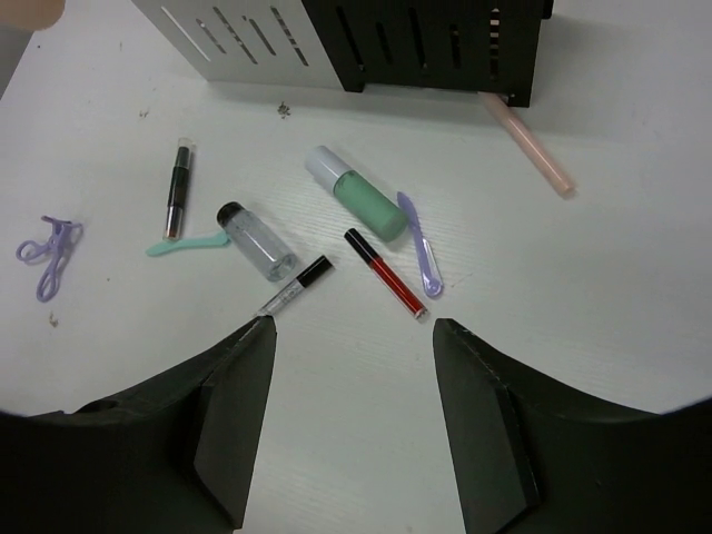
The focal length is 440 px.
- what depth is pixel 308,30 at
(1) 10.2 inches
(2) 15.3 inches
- (2)
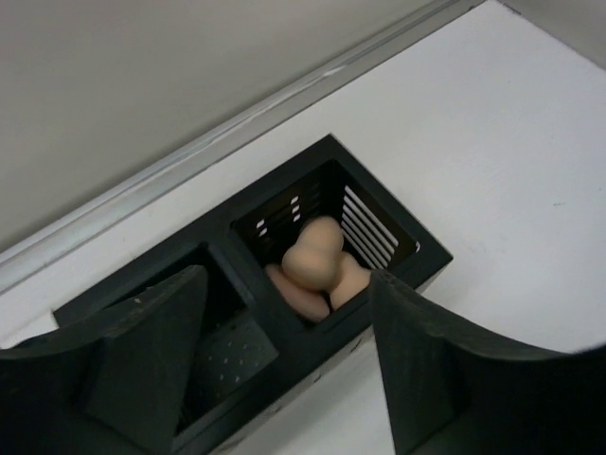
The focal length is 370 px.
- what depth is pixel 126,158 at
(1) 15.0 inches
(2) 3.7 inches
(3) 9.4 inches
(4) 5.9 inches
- (1)
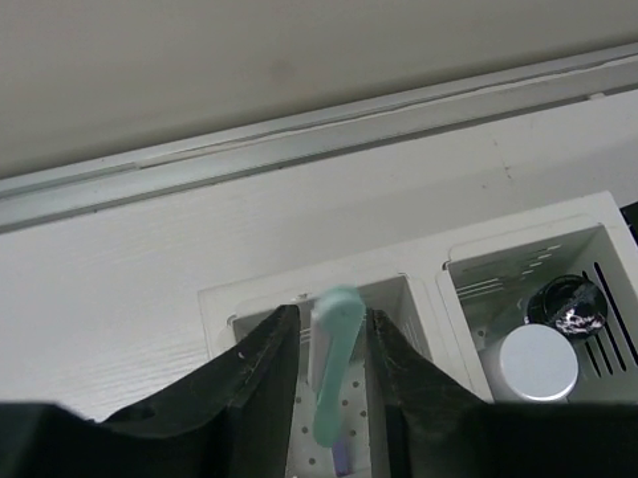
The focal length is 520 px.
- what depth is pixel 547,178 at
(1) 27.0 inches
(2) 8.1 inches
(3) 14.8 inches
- (3)
